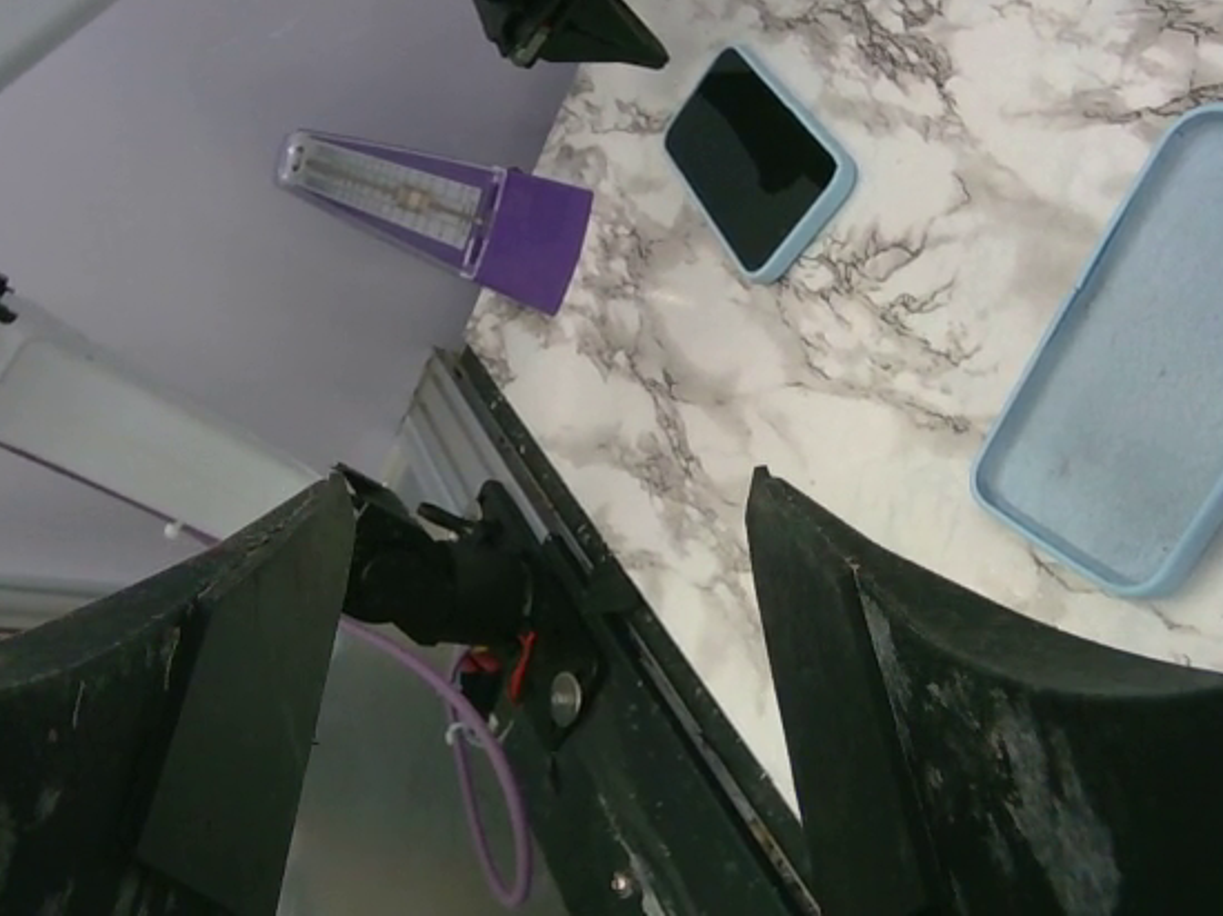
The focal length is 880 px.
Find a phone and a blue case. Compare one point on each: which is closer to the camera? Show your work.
Phone: pixel (763, 170), depth ≈ 44.5 cm
Blue case: pixel (1148, 410), depth ≈ 27.6 cm
Depths: 27.6 < 44.5
Closer: blue case
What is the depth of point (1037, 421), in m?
0.306
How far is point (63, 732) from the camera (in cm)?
6.7
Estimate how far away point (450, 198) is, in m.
0.580
